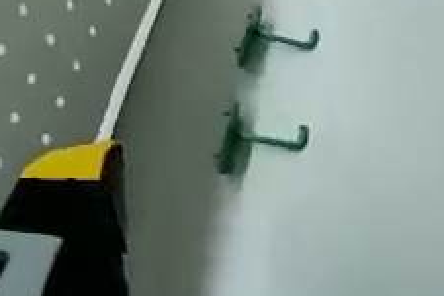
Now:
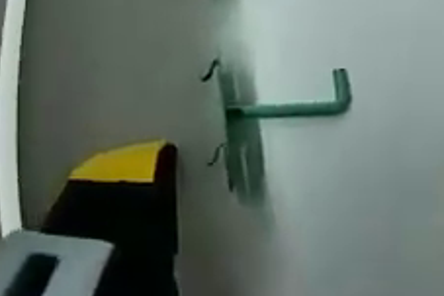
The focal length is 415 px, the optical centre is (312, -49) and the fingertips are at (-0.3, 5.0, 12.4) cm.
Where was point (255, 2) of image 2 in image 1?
[270, 86]
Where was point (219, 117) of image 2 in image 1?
[226, 136]
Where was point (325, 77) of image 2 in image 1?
[295, 127]
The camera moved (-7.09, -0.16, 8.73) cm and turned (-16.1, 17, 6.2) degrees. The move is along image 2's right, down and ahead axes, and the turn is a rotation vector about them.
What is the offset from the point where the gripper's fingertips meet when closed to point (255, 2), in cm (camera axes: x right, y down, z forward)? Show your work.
Match in image 1: (270, 86)
Lens distortion: small
With the camera's turn undone = (270, 86) rotated by (16.1, -17, -6.2) degrees = (152, -20)
Shift in x = 152 - 255 = -103 px
Pixels from centre = 152 - 312 = -160 px
Depth = (focal length * move right - pixels from centre * move ahead) / shift = (415 * (-7.09) - (-160) * 8.73) / (-103) = (-2942.35 - (-1396.8)) / (-103) = -1545.55 / (-103) = 15.0 cm
Right of the camera = (x - centre x) * depth / focal length = (255 - 312) * 15.0 / 415 = -2.1 cm
Down from the camera = (y - centre y) * depth / focal length = (2 - (-49)) * 15.0 / 415 = 1.8 cm
Offset = (right, down, depth) - fingertips = (-2.1, 1.8, 15.0) - (-0.3, 5.0, 12.4) = (-1.8, -3.2, 2.6) cm
Between the fingers? no
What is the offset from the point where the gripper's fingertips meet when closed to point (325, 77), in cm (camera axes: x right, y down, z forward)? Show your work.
Match in image 1: (295, 127)
Lens distortion: significant, but it mostly cancels in the depth
With the camera's turn undone = (295, 127) rotated by (16.1, -17, -6.2) degrees = (185, 13)
Shift in x = 185 - 325 = -140 px
Pixels from centre = 185 - 312 = -127 px
Depth = (focal length * move right - pixels from centre * move ahead) / shift = (415 * (-7.09) - (-127) * 8.73) / (-140) = (-2942.35 - (-1108.71)) / (-140) = -1833.64 / (-140) = 13.1 cm
Right of the camera = (x - centre x) * depth / focal length = (325 - 312) * 13.1 / 415 = 0.4 cm
Down from the camera = (y - centre y) * depth / focal length = (77 - (-49)) * 13.1 / 415 = 4.0 cm
Offset = (right, down, depth) - fingertips = (0.4, 4.0, 13.1) - (-0.3, 5.0, 12.4) = (0.7, -1.0, 0.7) cm
Between the fingers? maybe
